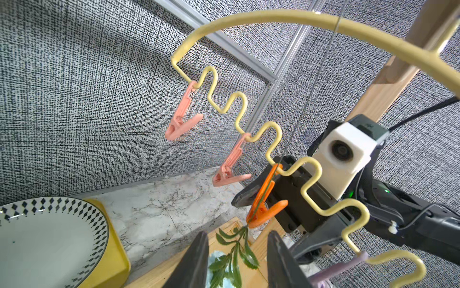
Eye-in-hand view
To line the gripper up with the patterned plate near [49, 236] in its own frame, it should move 36 centimetres to the left and 19 centimetres down.
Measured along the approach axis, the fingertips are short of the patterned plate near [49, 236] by 14 centimetres.
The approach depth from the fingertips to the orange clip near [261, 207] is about 6 centimetres.
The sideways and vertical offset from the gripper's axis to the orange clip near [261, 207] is 3 centimetres to the right and 4 centimetres down.
